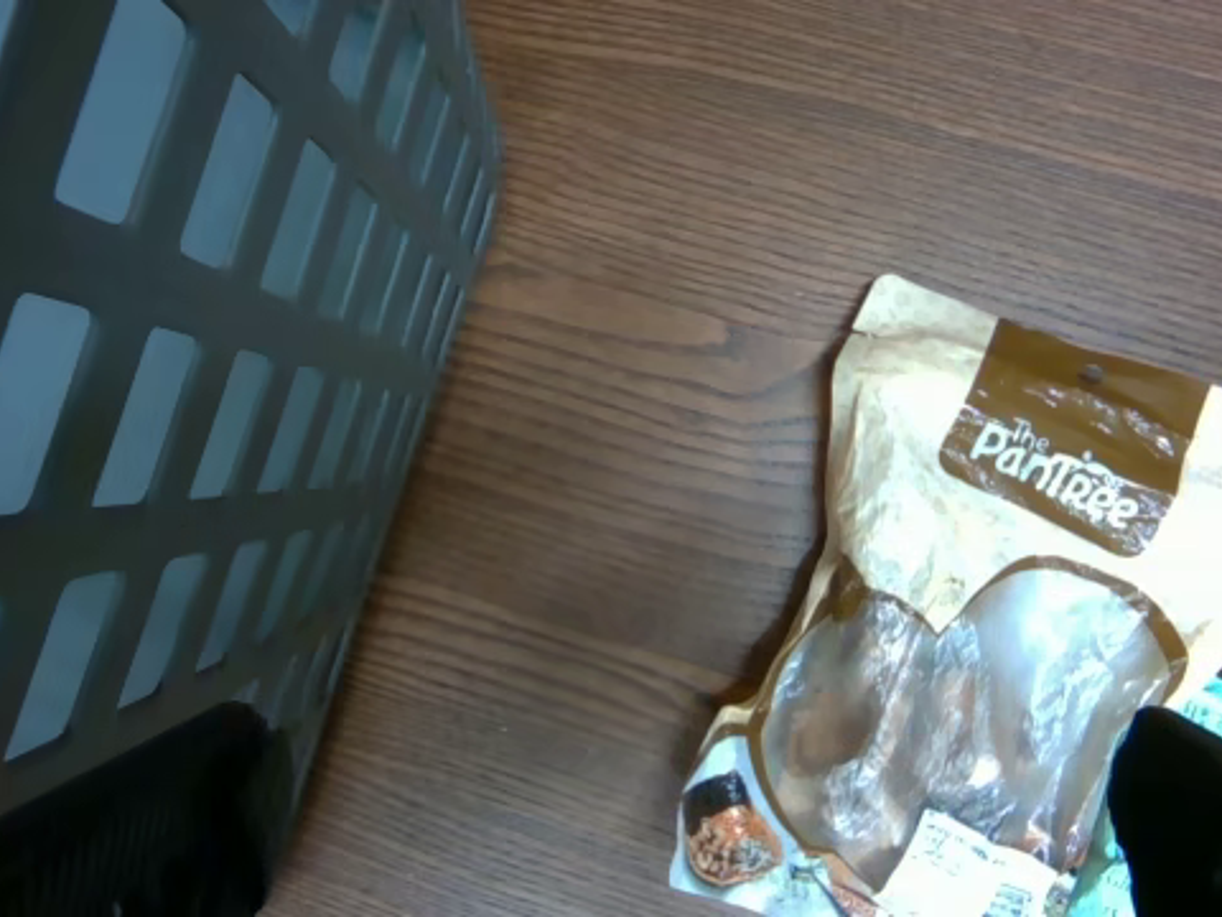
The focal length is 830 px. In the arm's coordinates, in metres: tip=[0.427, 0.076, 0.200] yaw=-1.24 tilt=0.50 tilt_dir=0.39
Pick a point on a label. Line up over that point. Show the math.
Label: at (1073, 429)
Where the gripper would land: (687, 580)
Gap right in the image ≈ 0.123 m
Gap up in the image ≈ 0.053 m
Image right, in the arm's axes = (cos(yaw), sin(yaw)) = (cos(-1.24), sin(-1.24)) = (0.325, -0.946)
Image up, in the arm's axes = (-sin(yaw), cos(yaw)) = (0.946, 0.325)
Move = gap right × image right + gap up × image up = 0.123 × (0.325, -0.946) + 0.053 × (0.946, 0.325) = (0.090, -0.099) m
Goal = tip + move = (0.427, 0.076) + (0.090, -0.099) = (0.517, -0.023) m
Distance to move = √(0.090² + (-0.099)²) = 0.134 m
Lined up before the move (within 0.02 m)? 0.134 ≥ 0.02, so no
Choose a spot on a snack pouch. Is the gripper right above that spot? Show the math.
Snack pouch: at (1080, 500)
Where the gripper would land: (687, 580)
Gap right in the image ≈ 0.124 m
Gap up in the image ≈ 0.031 m
Image right, in the arm's axes = (cos(yaw), sin(yaw)) = (cos(-1.24), sin(-1.24)) = (0.325, -0.946)
Image up, in the arm's axes = (-sin(yaw), cos(yaw)) = (0.946, 0.325)
Move = gap right × image right + gap up × image up = 0.124 × (0.325, -0.946) + 0.031 × (0.946, 0.325) = (0.070, -0.107) m
Goal = tip + move = (0.427, 0.076) + (0.070, -0.107) = (0.497, -0.031) m
Distance to move = √(0.070² + (-0.107)²) = 0.128 m
Lined up (within 0.02 m)? 0.128 ≥ 0.02, so no
